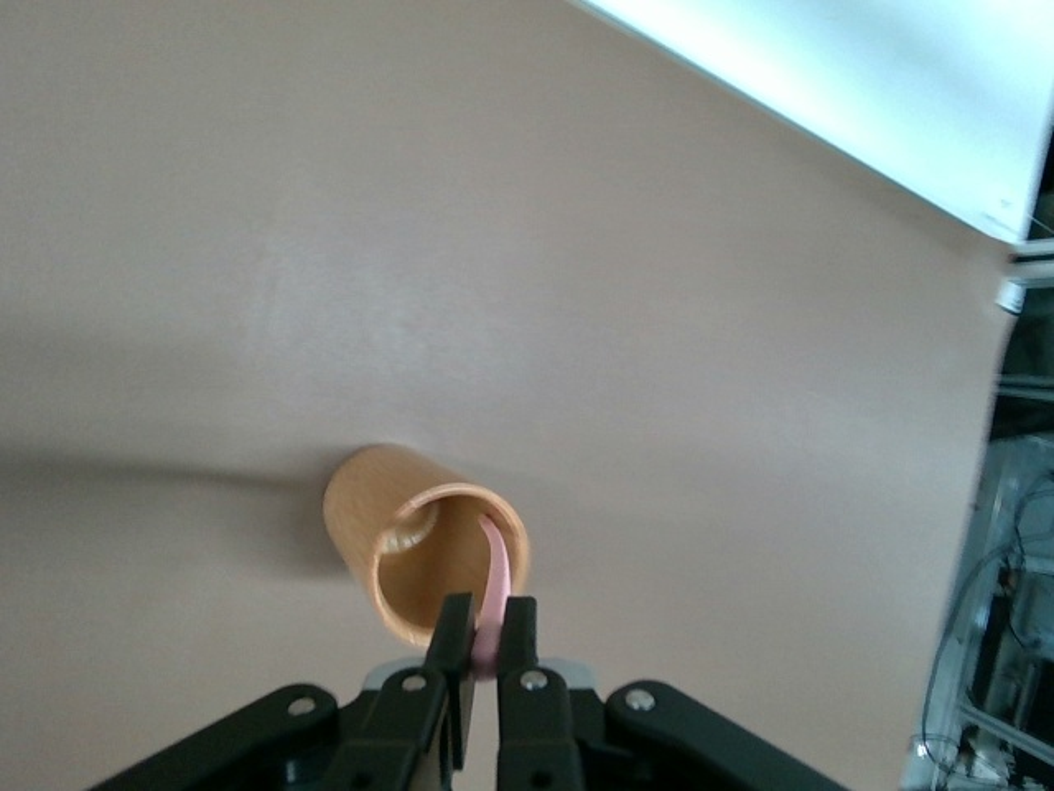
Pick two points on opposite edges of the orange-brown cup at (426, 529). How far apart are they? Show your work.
Physical size ~ 7.8 cm
Edges: (354, 573), (491, 491)
Size in pixels = sqrt((491 - 354)**2 + (573 - 491)**2) = 160 px
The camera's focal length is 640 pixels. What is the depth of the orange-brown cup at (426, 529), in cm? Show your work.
Depth = focal length * physical size / size in pixels = 640 * 7.8 / 160 = 31.2 cm
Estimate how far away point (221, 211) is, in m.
0.353
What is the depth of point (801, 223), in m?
0.539
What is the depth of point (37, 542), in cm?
33.3
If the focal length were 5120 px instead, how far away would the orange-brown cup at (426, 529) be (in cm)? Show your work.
Depth = focal length * physical size / size in pixels = 5120 * 7.8 / 160 = 249.6 cm
